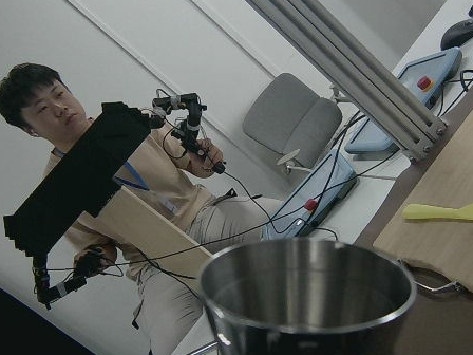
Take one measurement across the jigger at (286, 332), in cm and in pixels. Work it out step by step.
True size ≈ 8.5 cm
Edge pixels: (214, 332), (397, 332)
Apparent size = 397 − 214 = 183 px
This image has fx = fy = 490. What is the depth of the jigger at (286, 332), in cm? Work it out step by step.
Distance = focal length × true size ÷ apparent size = 490 × 8.5 ÷ 183 = 22.8 cm
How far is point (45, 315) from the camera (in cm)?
233.4
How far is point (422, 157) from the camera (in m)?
0.69
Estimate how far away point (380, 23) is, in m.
2.88
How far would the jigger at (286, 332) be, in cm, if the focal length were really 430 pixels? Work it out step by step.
Distance = focal length × true size ÷ apparent size = 430 × 8.5 ÷ 183 = 20.0 cm
